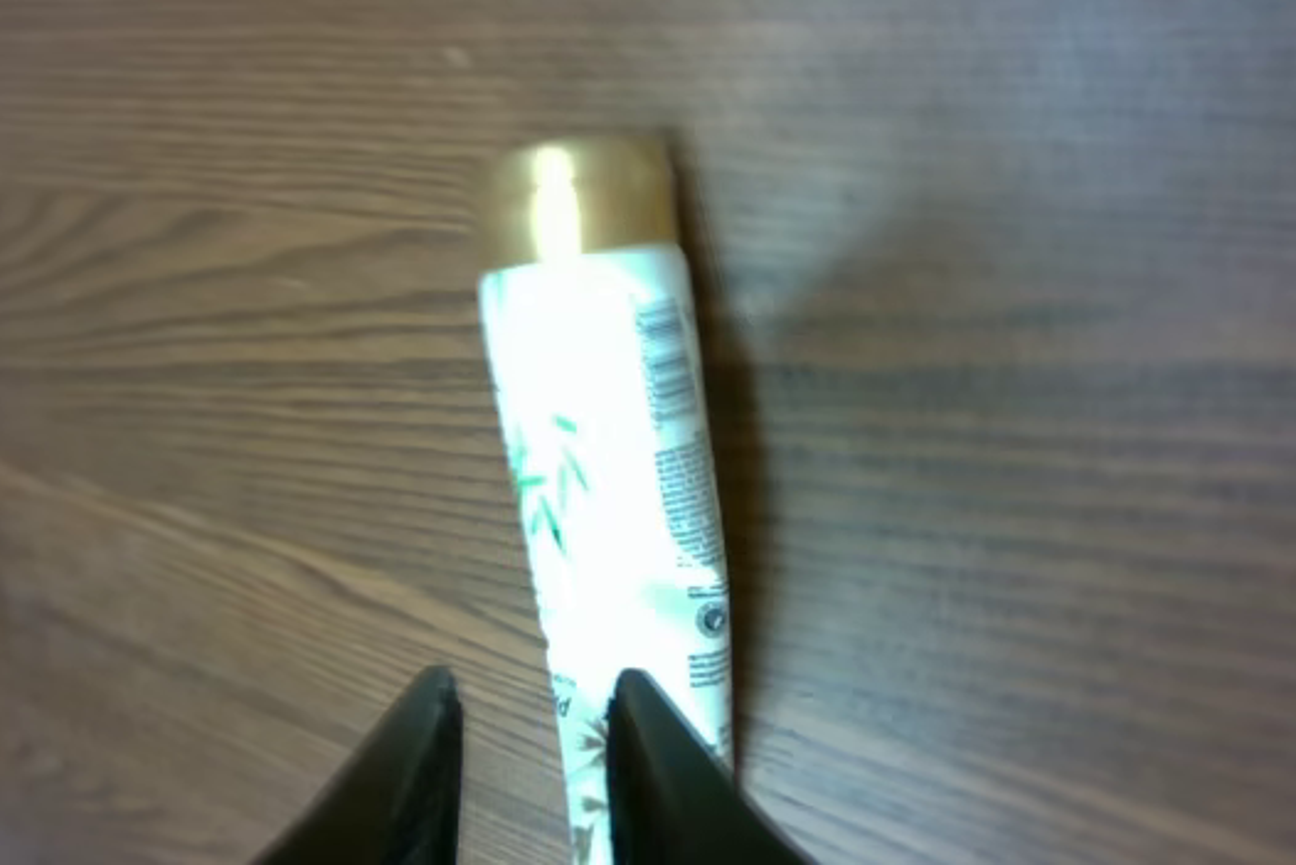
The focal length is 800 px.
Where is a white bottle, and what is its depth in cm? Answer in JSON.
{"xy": [590, 314], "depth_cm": 17.8}
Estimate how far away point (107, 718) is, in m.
0.38
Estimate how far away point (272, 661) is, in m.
0.32
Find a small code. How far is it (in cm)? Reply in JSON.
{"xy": [661, 326], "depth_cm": 18.2}
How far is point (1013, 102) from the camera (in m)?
0.17
